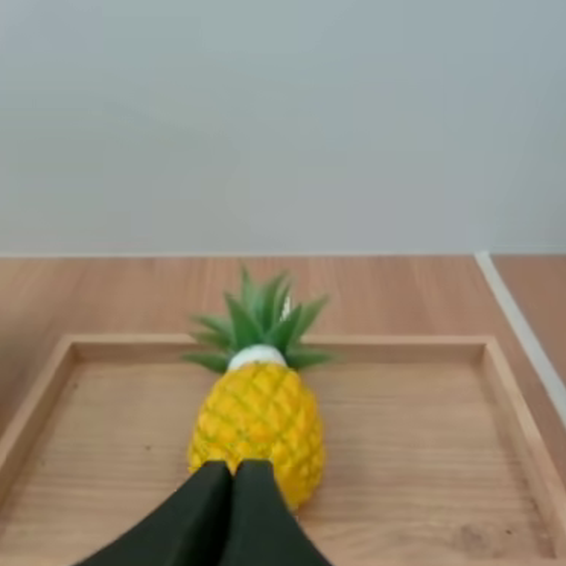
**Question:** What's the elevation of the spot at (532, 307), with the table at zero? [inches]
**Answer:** Roughly 0.0 inches.

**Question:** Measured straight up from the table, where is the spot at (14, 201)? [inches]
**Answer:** Roughly 1.9 inches.

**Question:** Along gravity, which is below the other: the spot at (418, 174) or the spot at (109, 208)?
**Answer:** The spot at (109, 208).

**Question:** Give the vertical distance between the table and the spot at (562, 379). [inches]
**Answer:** Roughly 0.0 inches.

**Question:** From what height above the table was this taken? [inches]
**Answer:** Roughly 8.9 inches.

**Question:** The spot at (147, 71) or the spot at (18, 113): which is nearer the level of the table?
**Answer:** The spot at (18, 113).

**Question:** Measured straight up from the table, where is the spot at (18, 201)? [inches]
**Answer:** Roughly 1.9 inches.

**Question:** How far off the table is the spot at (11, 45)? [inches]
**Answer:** Roughly 6.4 inches.

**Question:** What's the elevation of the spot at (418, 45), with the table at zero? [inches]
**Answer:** Roughly 6.3 inches.

